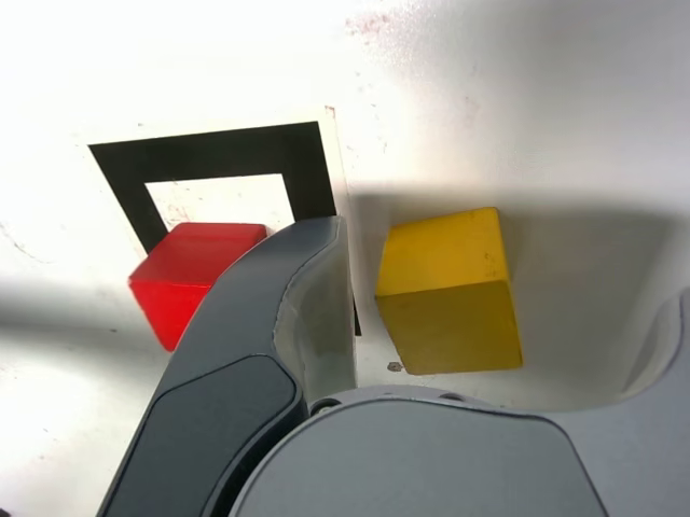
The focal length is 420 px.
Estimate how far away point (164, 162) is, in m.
0.17
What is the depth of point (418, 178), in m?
0.15
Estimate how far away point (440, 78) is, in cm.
12.6
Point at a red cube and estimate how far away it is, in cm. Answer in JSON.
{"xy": [170, 282], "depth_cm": 15.0}
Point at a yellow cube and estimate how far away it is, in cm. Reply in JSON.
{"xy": [444, 301], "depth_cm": 12.8}
